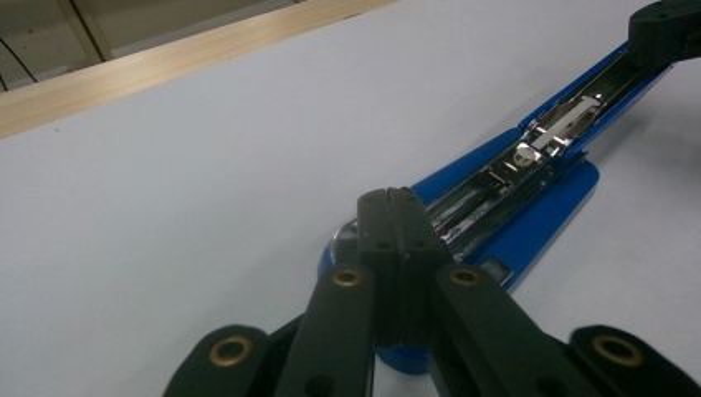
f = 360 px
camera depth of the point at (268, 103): 21 cm
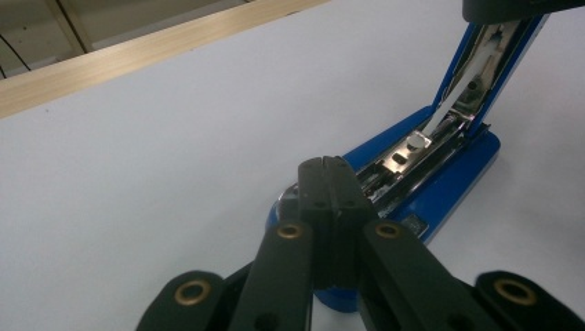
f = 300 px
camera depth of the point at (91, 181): 16 cm
